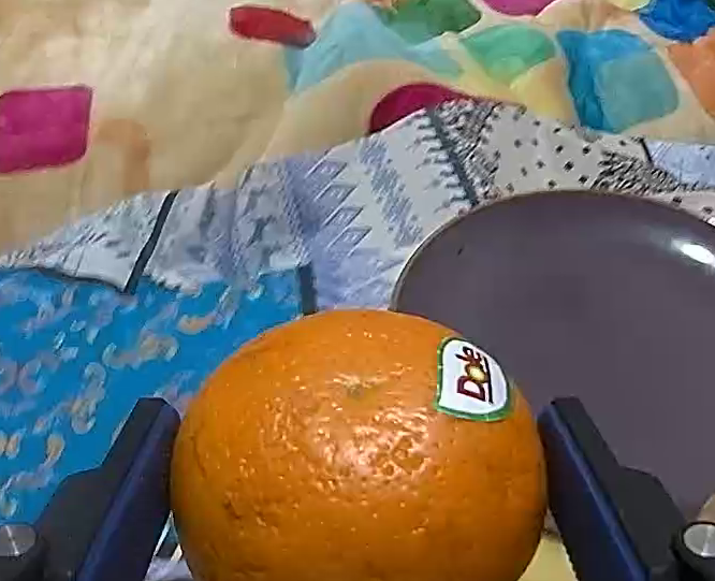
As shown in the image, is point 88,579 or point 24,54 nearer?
point 88,579

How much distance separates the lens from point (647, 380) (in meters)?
0.25

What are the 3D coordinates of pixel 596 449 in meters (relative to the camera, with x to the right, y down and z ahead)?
(0.037, 0.025, 0.095)

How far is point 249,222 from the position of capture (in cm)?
42.8

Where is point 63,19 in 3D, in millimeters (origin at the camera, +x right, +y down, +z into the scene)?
(-289, -259, 561)

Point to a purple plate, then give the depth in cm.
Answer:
(629, 332), 27.0 cm

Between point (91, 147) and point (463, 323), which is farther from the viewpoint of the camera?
point (91, 147)

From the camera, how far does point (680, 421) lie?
0.771 ft

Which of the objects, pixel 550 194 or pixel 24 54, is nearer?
pixel 550 194

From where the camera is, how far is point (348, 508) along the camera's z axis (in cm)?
8.7

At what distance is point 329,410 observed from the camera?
95mm

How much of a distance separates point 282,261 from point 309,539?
1.160ft

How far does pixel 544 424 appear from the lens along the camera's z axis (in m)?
0.11

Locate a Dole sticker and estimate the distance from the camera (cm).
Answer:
(472, 381), 10.3 cm

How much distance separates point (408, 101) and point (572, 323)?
0.767 ft

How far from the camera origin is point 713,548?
0.07m

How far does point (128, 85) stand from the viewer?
496mm

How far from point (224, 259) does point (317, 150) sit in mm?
98

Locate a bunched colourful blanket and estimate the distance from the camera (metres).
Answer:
(361, 53), 0.485 metres
